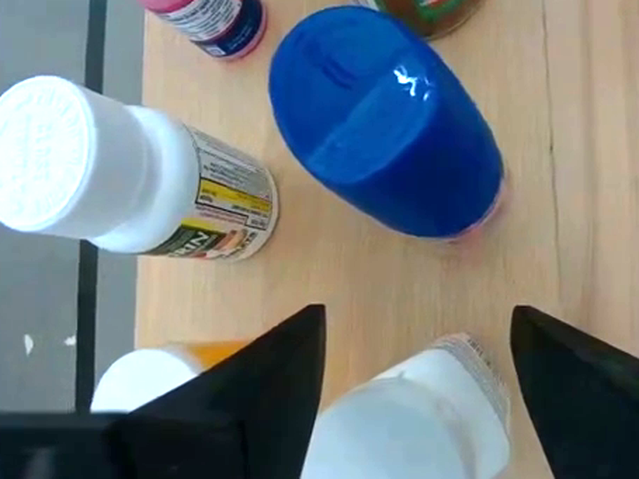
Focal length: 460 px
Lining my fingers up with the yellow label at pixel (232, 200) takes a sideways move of 6.9 cm to the left.
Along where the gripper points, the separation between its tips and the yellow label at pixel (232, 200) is 7.2 cm.
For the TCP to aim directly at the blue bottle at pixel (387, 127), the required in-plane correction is 1.0 cm to the left and 4.7 cm up.
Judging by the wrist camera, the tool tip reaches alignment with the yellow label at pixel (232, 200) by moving up.
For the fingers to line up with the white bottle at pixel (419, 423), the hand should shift 0.3 cm to the left.
